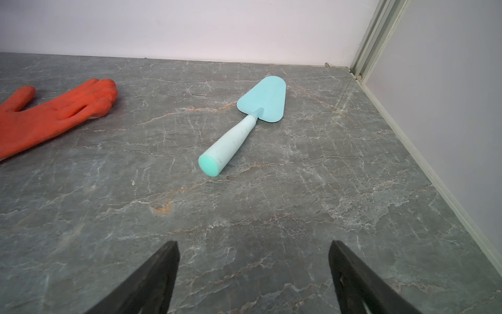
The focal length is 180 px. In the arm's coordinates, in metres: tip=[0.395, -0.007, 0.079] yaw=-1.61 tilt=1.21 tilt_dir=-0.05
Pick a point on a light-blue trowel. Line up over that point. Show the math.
Light-blue trowel: pixel (253, 116)
Spot straight below the gripper: (250, 277)
Offset right in the image ≈ 0.000 m
Offset up in the image ≈ 0.173 m
Image right, in the arm's axes = (cos(yaw), sin(yaw)) = (cos(-1.61), sin(-1.61)) = (-0.039, -0.999)
Image up, in the arm's axes = (-sin(yaw), cos(yaw)) = (0.999, -0.039)
Move = offset right × image right + offset up × image up = 0.000 × (-0.039, -0.999) + 0.173 × (0.999, -0.039) = (0.173, -0.007) m
Goal = tip + move = (0.395, -0.007) + (0.173, -0.007) = (0.568, -0.014) m
Distance to move = √(0.173² + (-0.007)²) = 0.173 m
Already lined up (within 0.02 m)? 0.173 ≥ 0.02, so no
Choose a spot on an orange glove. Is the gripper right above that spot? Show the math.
Orange glove: pixel (54, 114)
Spot straight below the gripper: (250, 277)
Offset right in the image ≈ -0.262 m
Offset up in the image ≈ 0.161 m
Image right, in the arm's axes = (cos(yaw), sin(yaw)) = (cos(-1.61), sin(-1.61)) = (-0.039, -0.999)
Image up, in the arm's axes = (-sin(yaw), cos(yaw)) = (0.999, -0.039)
Move = offset right × image right + offset up × image up = -0.262 × (-0.039, -0.999) + 0.161 × (0.999, -0.039) = (0.171, 0.255) m
Goal = tip + move = (0.395, -0.007) + (0.171, 0.255) = (0.566, 0.248) m
Distance to move = √(0.171² + 0.255²) = 0.307 m
Lined up (within 0.02 m)? 0.307 ≥ 0.02, so no
